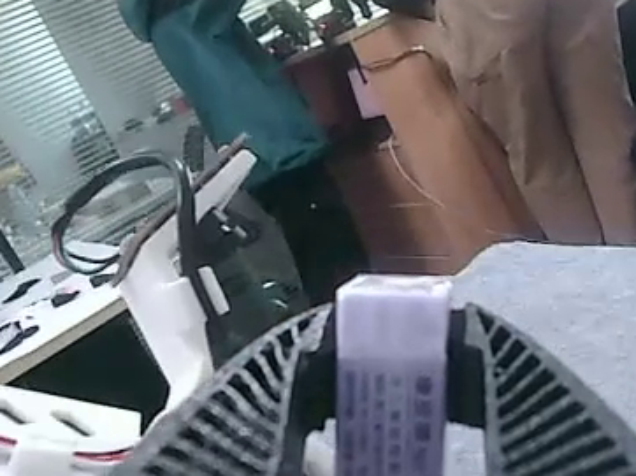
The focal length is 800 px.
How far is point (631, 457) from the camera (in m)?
0.093
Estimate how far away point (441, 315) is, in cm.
12.2
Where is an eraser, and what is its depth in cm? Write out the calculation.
Pixel: (390, 438)
Edges: (336, 447), (445, 449)
Apparent size = √((445 - 336)² + (449 - 447)²) = 109 px
Actual size ≈ 1.7 cm
Depth = focal length × actual size / apparent size = 800 × 1.7 / 109 = 12.5 cm
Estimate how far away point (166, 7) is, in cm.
170.9
